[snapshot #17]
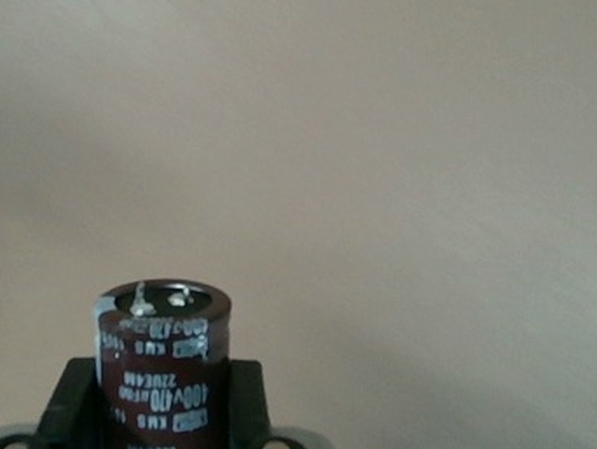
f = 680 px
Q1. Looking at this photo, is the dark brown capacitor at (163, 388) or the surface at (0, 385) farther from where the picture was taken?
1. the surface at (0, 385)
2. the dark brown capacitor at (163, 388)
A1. 1

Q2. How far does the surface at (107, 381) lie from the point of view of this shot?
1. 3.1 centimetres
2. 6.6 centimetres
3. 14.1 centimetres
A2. 3

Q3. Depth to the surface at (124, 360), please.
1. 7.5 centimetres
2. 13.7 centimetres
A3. 2

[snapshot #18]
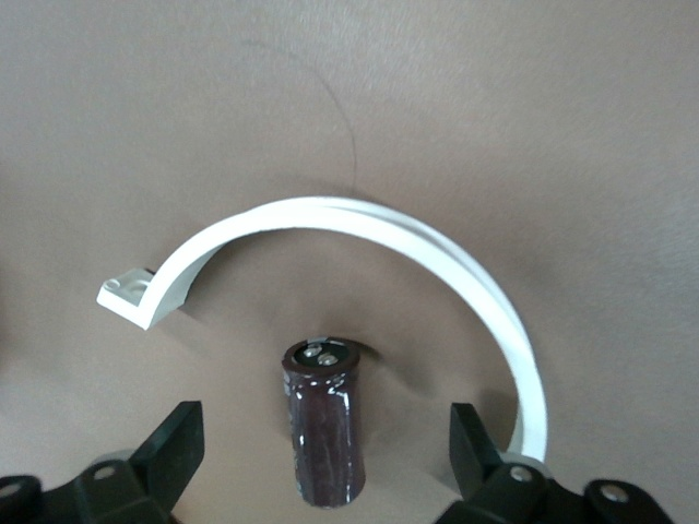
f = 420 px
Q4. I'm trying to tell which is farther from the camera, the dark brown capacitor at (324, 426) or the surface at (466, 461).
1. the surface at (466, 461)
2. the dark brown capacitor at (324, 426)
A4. 2

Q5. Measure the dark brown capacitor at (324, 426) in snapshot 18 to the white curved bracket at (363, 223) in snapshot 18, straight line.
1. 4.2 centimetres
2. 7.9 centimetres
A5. 2

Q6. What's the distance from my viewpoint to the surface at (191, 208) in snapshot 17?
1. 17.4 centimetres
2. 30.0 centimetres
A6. 2

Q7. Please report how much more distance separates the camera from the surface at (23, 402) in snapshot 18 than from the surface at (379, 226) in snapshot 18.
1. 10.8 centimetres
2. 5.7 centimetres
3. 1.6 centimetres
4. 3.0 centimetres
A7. 1

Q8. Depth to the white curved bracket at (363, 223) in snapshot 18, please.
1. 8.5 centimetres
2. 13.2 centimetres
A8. 2

